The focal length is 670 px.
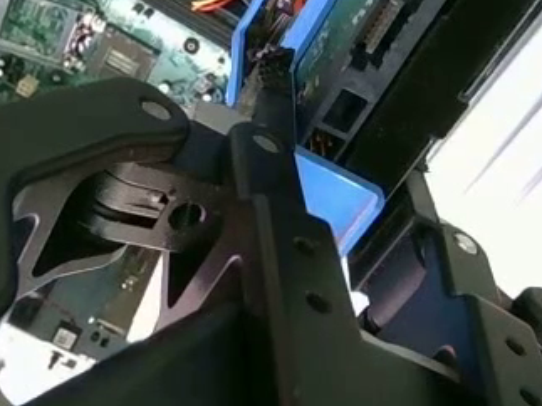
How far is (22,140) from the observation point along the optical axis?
3.43 inches

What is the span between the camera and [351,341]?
8.0 centimetres

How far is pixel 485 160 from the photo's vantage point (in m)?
0.502

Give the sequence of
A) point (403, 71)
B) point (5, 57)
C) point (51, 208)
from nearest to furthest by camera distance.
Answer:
point (51, 208)
point (403, 71)
point (5, 57)

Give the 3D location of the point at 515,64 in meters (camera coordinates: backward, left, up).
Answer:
(-0.459, -0.171, 0.097)

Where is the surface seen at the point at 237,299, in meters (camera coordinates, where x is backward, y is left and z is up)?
(-0.088, 0.004, -0.013)

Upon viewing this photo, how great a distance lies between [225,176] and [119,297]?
0.393 m

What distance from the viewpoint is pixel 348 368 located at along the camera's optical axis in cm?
7.6

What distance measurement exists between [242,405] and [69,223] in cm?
4.9

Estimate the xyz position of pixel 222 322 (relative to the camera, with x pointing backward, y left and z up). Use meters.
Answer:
(-0.081, 0.006, -0.014)

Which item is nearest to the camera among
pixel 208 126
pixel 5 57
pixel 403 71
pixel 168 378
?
pixel 168 378

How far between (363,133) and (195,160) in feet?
0.160

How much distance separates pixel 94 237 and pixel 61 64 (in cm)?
39.8

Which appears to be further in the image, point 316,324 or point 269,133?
point 269,133

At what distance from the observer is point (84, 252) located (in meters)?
0.110

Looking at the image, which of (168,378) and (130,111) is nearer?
(168,378)

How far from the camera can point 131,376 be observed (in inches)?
2.72

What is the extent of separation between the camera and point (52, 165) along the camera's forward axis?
8.7 centimetres

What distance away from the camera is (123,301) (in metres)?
0.485

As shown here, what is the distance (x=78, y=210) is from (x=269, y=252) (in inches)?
1.45

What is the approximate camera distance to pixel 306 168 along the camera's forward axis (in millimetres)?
128

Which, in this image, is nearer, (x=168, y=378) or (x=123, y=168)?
(x=168, y=378)
